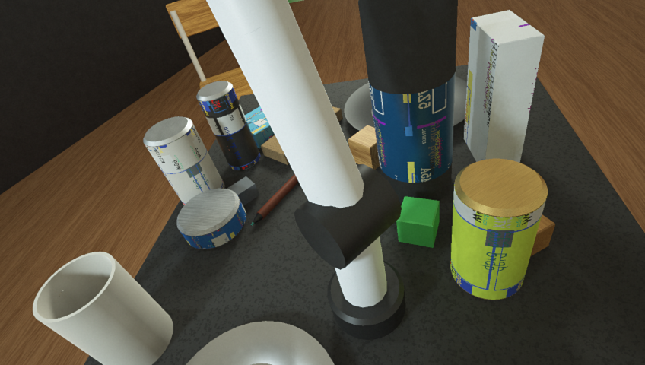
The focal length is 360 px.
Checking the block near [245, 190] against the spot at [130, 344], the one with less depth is the spot at [130, 344].
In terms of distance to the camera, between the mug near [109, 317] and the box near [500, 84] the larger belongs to the box.
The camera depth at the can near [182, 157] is 46.5 cm.
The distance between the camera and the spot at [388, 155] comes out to 40.9 cm.
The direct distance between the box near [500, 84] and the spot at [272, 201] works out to 30.5 cm.
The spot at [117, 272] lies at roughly 31.7 cm from the camera.
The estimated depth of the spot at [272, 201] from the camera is 48.7 cm.
